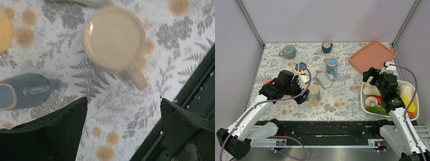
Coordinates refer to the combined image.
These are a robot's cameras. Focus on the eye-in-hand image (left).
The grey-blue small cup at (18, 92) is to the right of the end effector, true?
Nope
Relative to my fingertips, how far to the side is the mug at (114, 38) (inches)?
Left 0.4 inches
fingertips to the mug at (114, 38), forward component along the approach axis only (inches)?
2.4 inches
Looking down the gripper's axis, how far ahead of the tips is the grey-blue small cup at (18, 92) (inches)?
2.0 inches
